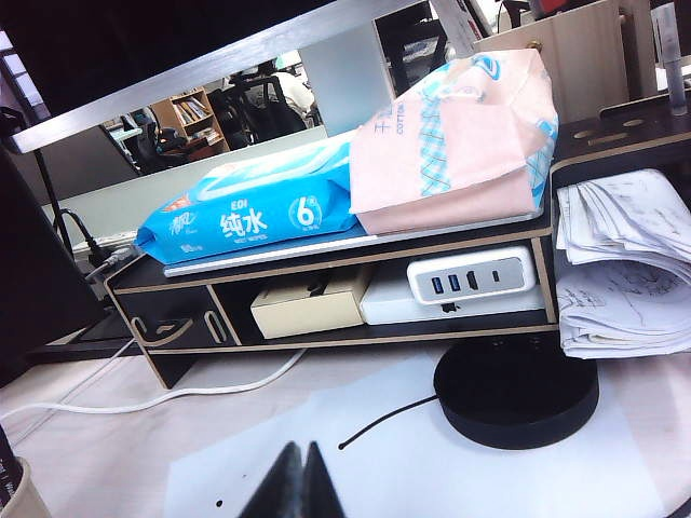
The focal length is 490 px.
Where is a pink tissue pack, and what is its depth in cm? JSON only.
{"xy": [454, 139], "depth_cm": 28.4}
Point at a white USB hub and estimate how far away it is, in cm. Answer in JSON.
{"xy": [470, 278], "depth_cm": 31.1}
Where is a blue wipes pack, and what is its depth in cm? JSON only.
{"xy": [243, 215], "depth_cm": 35.6}
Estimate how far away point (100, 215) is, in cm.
72.5
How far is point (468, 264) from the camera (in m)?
0.305
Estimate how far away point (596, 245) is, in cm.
24.7
